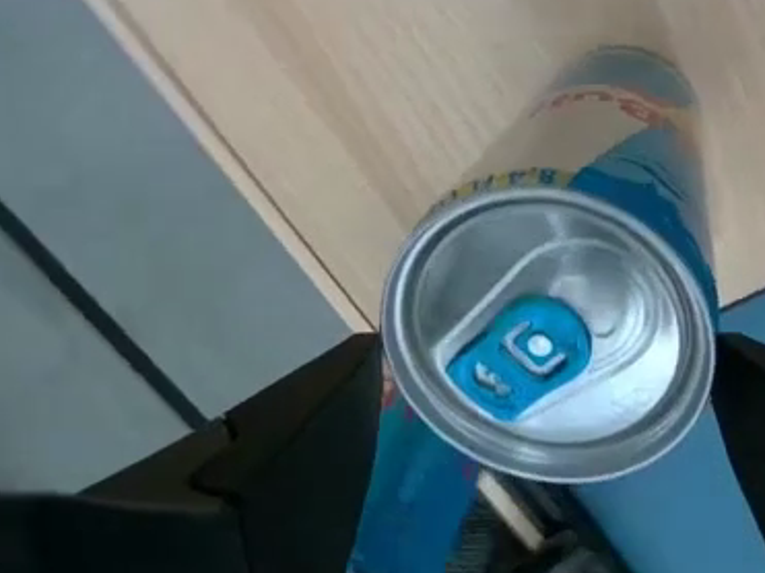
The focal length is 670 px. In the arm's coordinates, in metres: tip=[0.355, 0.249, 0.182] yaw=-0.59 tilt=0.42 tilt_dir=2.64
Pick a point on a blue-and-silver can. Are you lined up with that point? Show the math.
Blue-and-silver can: at (549, 304)
Spot straight below the gripper: (546, 364)
Gap right in the picture: about 0.002 m
Gap up in the picture: about 0.015 m
Picture right, in the arm's axes = (cos(yaw), sin(yaw)) = (cos(-0.59), sin(-0.59)) = (0.831, -0.556)
Picture up, in the arm's axes = (-sin(yaw), cos(yaw)) = (0.556, 0.831)
Move = gap right * picture right + gap up * picture up = 0.002 * (0.831, -0.556) + 0.015 * (0.556, 0.831) = (0.010, 0.011) m
Target = tip + move = (0.355, 0.249) + (0.010, 0.011) = (0.365, 0.260) m
Distance to move = sqrt(0.010^2 + 0.011^2) = 0.015 m
Lined up (within 0.02 m)? 0.015 < 0.02, so yes
